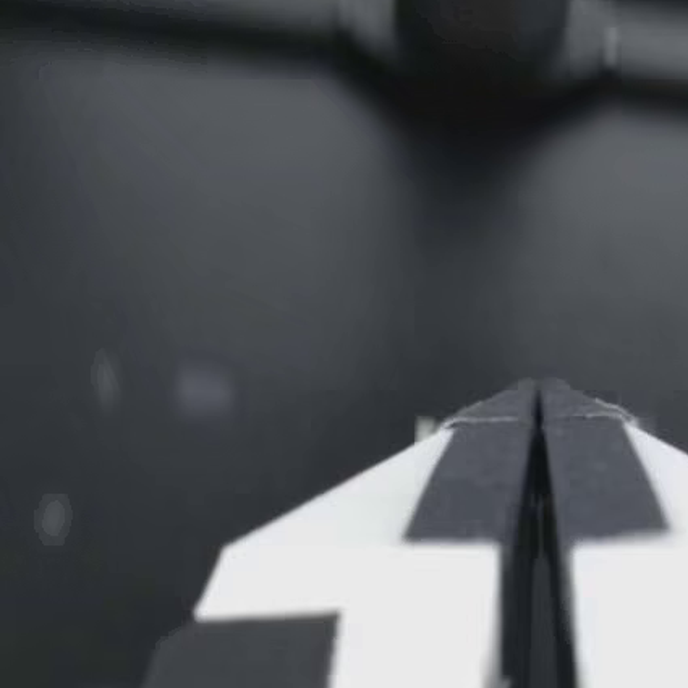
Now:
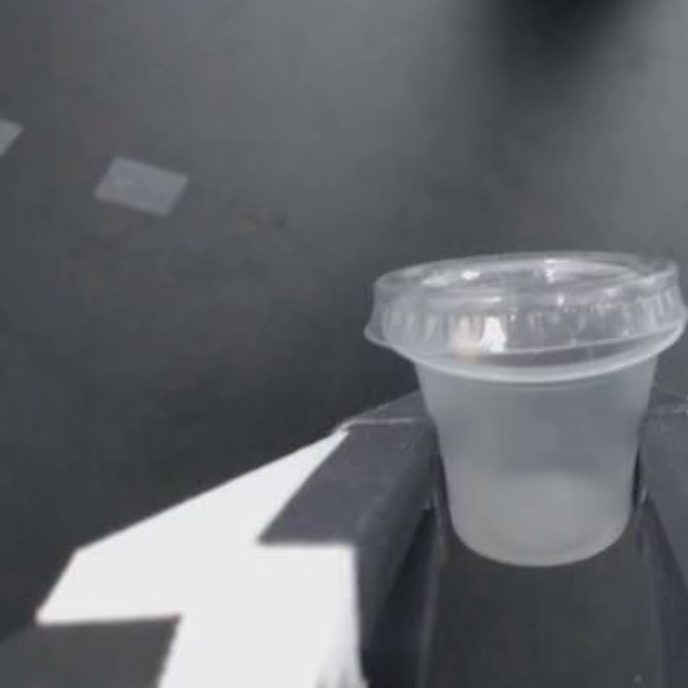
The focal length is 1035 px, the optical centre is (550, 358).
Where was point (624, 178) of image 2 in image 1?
[518, 323]
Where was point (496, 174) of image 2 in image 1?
[431, 340]
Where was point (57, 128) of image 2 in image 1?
[142, 373]
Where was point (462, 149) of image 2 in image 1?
[405, 327]
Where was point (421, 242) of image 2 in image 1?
[389, 399]
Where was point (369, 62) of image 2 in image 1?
[333, 278]
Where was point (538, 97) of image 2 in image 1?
[451, 277]
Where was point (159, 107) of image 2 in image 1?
[202, 344]
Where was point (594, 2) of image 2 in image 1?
[481, 193]
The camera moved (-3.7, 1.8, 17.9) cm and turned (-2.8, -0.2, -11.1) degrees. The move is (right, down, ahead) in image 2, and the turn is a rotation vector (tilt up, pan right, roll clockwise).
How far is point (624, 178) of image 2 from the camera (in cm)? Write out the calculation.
Match in image 1: (518, 323)
Lens distortion: small
With the camera's turn undone = (518, 323) rotated by (2.8, 0.2, 11.1) degrees = (534, 267)
Disparity in x = 534 − 624 = -90 px
Pixels from centre = 534 − 550 = -16 px
Depth = (focal length × move right − pixels from centre × move ahead) ÷ disparity = (1035 × (-3.7) − (-16) × 17.9) ÷ (-90) = (-3829.5 − (-286.4)) ÷ (-90) = -3543.1 ÷ (-90) = 39.4 cm
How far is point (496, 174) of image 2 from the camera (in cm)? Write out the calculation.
Match in image 1: (431, 340)
Lens distortion: small
With the camera's turn undone = (431, 340) rotated by (2.8, 0.2, 11.1) degrees = (445, 267)
Disparity in y = 267 − 174 = 93 px
Pixels from centre = 267 − 358 = -91 px
Depth = (focal length × move down − pixels from centre × move ahead) ÷ disparity = (1035 × 1.8 − (-91) × 17.9) ÷ 93 = (1863 − (-1628.9)) ÷ 93 = 3491.9 ÷ 93 = 37.5 cm
